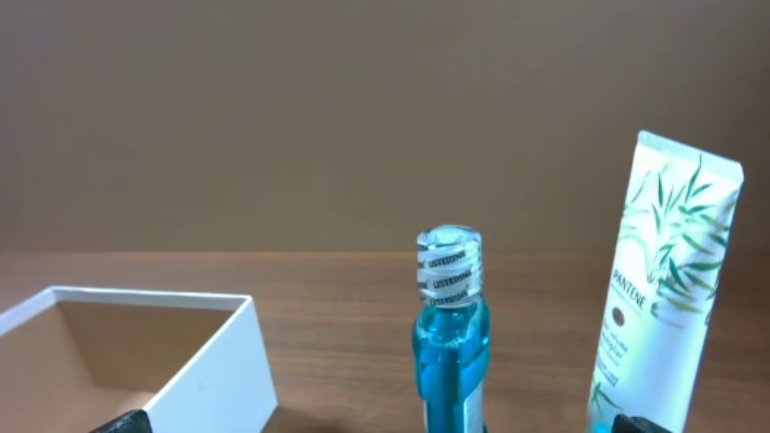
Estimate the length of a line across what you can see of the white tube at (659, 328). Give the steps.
Actual span ≈ 5.0 cm
Opposite edges: (603, 316), (706, 339)
Span in the image = √((706 - 603)² + (339 - 316)²) = 106 px
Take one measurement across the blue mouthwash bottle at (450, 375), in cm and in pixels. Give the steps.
Actual span ≈ 3.5 cm
Opposite edges: (416, 375), (485, 375)
Span in the image = 485 - 416 = 69 px
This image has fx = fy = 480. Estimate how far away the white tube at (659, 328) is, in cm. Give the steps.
Distance = focal length × actual span / span in the image = 480 × 5.0 / 106 = 22.6 cm
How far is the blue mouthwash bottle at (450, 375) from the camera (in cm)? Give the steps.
Distance = focal length × actual span / span in the image = 480 × 3.5 / 69 = 24.3 cm
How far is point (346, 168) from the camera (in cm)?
60.2
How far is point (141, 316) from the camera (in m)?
0.367
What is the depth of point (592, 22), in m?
0.481
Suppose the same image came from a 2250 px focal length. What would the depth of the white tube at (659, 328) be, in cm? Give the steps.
Distance = focal length × actual span / span in the image = 2250 × 5.0 / 106 = 106.1 cm
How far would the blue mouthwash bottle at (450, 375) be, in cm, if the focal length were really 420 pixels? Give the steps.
Distance = focal length × actual span / span in the image = 420 × 3.5 / 69 = 21.3 cm
